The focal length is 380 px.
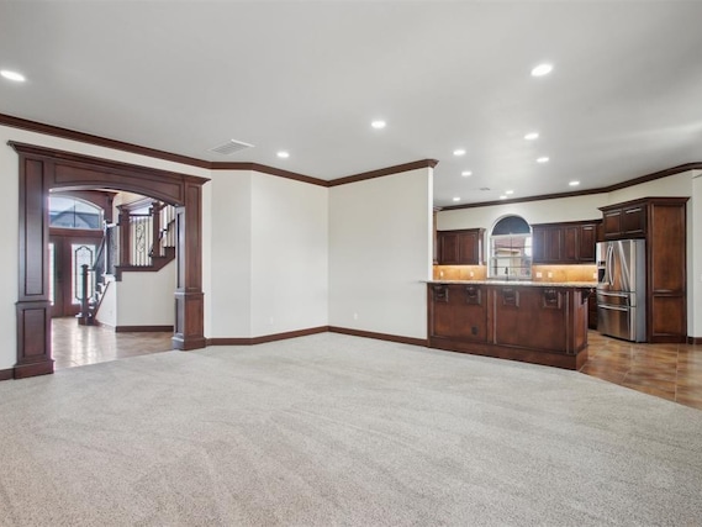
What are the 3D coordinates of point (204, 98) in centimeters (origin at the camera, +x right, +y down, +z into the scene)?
(-151, -170, 395)

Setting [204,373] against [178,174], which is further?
[178,174]

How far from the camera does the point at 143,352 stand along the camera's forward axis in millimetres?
5978

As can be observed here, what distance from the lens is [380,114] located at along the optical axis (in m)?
4.36

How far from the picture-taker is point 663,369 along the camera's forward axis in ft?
15.9

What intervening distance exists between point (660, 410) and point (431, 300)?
10.4ft

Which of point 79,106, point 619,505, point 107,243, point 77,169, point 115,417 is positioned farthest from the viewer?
point 107,243

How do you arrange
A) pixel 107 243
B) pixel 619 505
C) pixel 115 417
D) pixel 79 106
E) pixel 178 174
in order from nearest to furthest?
1. pixel 619 505
2. pixel 115 417
3. pixel 79 106
4. pixel 178 174
5. pixel 107 243

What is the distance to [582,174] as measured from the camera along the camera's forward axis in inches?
284

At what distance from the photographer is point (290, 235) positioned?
276 inches

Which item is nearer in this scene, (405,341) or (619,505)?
(619,505)

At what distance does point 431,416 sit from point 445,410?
223 millimetres

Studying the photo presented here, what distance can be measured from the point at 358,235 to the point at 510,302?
2938 millimetres

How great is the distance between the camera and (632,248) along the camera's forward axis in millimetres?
6741

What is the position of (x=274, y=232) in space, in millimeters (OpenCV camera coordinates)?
(-1341, -540, 6721)

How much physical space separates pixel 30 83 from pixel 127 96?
0.81 meters

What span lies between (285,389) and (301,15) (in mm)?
3360

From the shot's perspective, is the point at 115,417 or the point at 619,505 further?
the point at 115,417

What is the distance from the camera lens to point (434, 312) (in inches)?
241

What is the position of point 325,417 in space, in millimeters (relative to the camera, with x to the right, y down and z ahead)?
(-220, 1314, 3262)

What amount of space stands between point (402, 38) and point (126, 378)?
4.57m

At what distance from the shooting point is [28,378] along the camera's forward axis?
14.6 ft

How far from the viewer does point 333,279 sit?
7.56 metres
